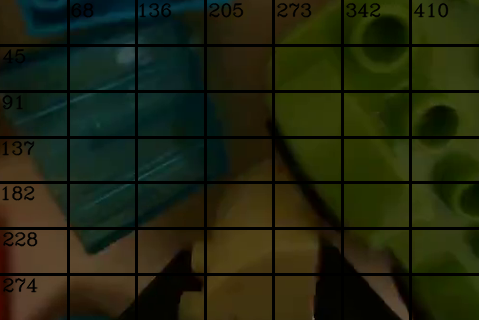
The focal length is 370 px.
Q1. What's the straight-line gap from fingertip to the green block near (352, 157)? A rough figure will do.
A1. Estimated at 5 cm.

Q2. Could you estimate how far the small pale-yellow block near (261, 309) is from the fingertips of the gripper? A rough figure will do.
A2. About 3 cm straight-line.

